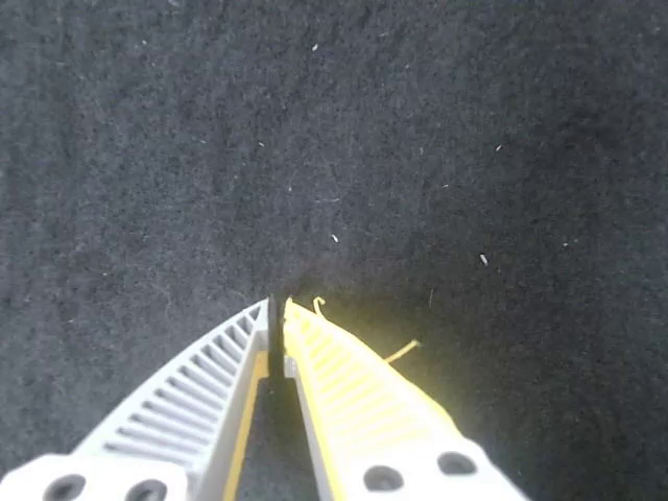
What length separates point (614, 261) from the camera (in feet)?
0.43

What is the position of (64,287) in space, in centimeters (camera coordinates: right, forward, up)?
(-7.1, 13.1, -1.2)

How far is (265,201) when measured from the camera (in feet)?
0.43

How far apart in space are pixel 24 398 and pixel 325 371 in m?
0.09

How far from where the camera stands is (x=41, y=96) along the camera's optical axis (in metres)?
0.13

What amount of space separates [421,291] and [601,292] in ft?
0.16

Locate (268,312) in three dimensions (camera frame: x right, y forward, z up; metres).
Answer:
(-0.013, 0.120, -0.017)

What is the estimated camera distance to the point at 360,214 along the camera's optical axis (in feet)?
0.43

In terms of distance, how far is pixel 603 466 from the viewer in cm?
12.9

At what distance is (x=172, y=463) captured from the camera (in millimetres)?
75

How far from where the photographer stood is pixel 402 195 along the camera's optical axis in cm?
13.3

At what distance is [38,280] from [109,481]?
3.28 inches

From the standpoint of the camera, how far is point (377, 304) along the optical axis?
0.13 m

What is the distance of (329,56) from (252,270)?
0.06 meters

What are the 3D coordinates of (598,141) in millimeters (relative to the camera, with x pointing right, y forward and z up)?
(78, 134, 29)

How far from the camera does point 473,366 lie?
131 millimetres

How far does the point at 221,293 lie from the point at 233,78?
60mm

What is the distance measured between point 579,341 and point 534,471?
0.122ft
